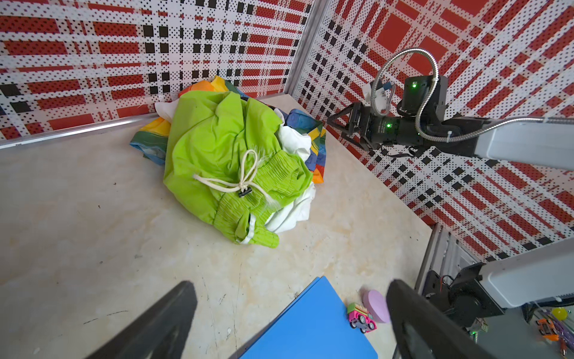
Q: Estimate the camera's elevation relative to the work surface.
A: 15.5 inches
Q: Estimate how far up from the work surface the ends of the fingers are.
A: 11.7 inches
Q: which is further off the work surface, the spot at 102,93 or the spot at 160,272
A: the spot at 102,93
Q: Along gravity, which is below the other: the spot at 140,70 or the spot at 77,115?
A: the spot at 77,115
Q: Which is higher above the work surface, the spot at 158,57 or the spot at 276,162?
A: the spot at 276,162
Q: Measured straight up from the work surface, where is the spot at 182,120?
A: 5.1 inches
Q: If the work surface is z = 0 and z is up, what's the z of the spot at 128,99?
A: 0.6 inches
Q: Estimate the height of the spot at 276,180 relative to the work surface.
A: 4.8 inches
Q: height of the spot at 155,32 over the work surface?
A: 6.4 inches
